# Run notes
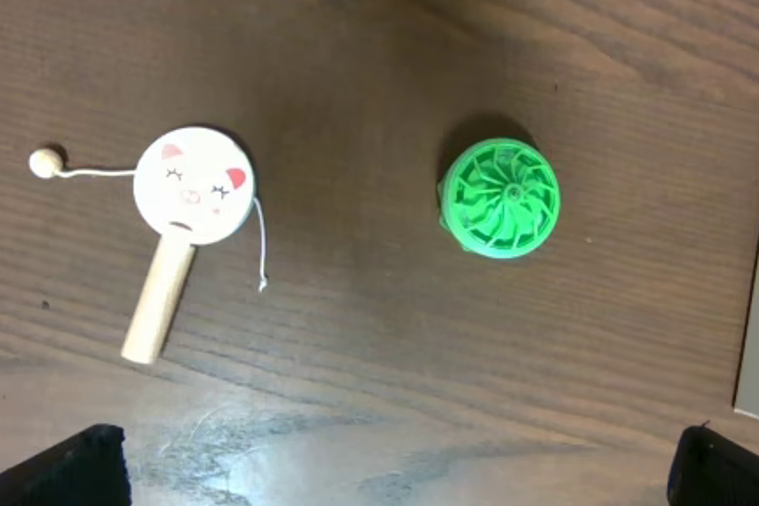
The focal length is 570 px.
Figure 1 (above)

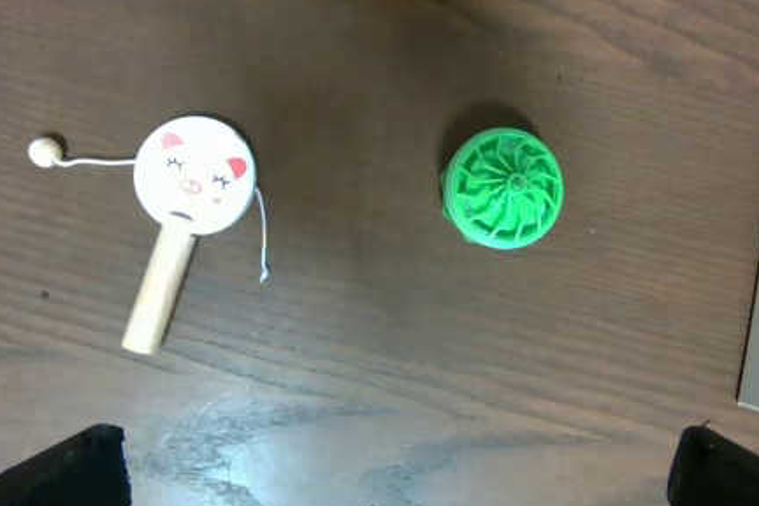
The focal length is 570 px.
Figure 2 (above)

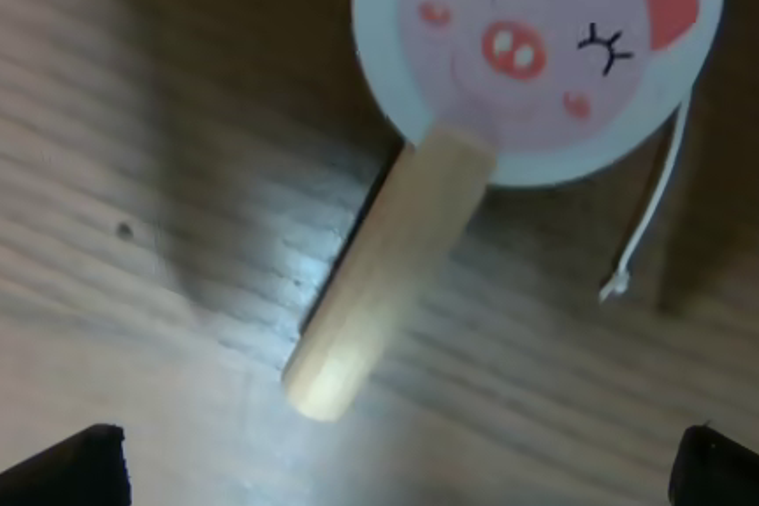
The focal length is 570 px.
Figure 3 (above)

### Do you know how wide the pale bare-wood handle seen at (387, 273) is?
0.5 in

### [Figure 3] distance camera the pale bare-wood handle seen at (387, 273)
3.7 in

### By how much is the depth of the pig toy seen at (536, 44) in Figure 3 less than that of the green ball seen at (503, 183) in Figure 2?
6.3 in

